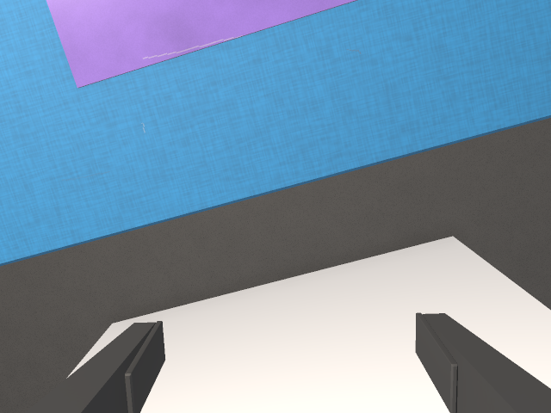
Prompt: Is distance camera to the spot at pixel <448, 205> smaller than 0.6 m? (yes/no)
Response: No.

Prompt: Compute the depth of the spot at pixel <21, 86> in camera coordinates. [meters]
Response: 0.3

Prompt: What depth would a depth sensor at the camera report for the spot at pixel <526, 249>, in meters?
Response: 1.3

